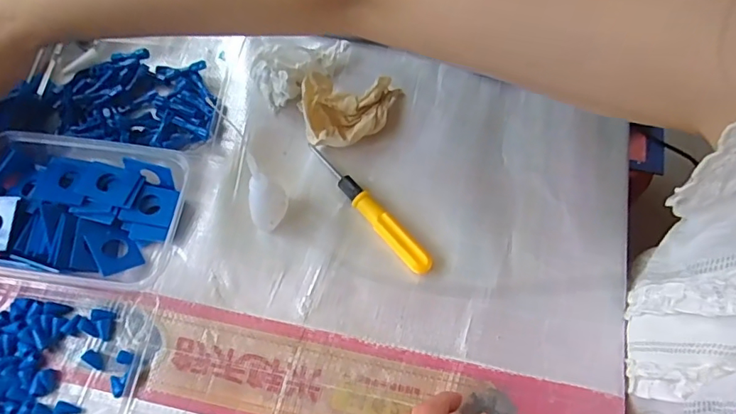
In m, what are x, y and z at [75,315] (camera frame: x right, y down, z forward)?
(-0.222, 0.082, 0.386)

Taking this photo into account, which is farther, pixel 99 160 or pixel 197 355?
pixel 99 160

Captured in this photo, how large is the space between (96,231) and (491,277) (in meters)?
0.314

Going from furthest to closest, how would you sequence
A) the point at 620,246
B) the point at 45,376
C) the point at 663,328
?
1. the point at 620,246
2. the point at 45,376
3. the point at 663,328

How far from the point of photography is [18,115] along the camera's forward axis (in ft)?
1.450

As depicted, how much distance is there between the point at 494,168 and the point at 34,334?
1.269ft

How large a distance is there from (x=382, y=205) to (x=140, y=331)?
0.694 feet

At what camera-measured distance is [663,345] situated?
33.0 centimetres

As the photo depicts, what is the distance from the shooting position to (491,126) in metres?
0.454

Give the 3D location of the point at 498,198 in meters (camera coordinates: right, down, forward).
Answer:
(0.110, -0.007, 0.430)

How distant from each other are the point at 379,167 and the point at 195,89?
18.0 centimetres

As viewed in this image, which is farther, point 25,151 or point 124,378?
point 25,151

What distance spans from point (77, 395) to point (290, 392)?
0.507 feet

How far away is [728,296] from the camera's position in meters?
0.283

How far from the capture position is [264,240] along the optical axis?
41.4 centimetres

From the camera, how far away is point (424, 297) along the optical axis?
0.397m

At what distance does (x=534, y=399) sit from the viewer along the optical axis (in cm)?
36.4

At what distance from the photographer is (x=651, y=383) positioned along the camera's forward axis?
1.110 ft

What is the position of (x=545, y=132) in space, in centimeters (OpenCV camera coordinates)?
(15.5, -6.5, 44.2)

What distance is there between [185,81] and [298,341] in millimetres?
255

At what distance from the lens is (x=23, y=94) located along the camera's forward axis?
44.2cm

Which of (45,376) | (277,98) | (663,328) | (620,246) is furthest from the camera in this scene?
(277,98)

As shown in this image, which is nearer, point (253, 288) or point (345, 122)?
point (253, 288)
